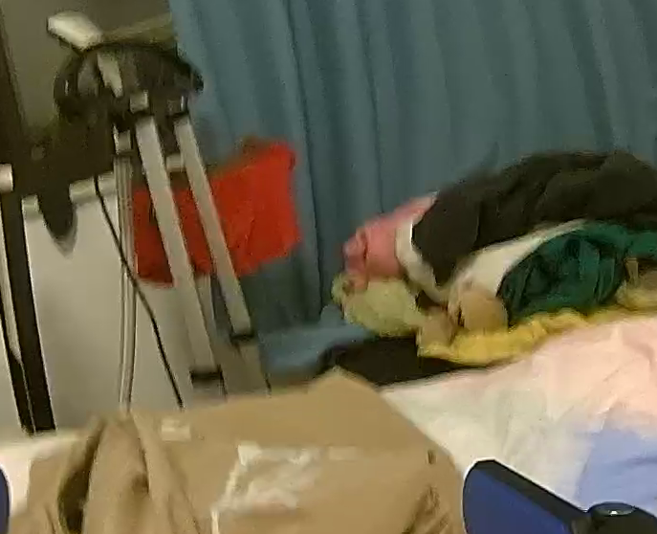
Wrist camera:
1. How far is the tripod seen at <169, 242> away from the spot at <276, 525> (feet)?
2.5 feet.
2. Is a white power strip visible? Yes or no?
No.
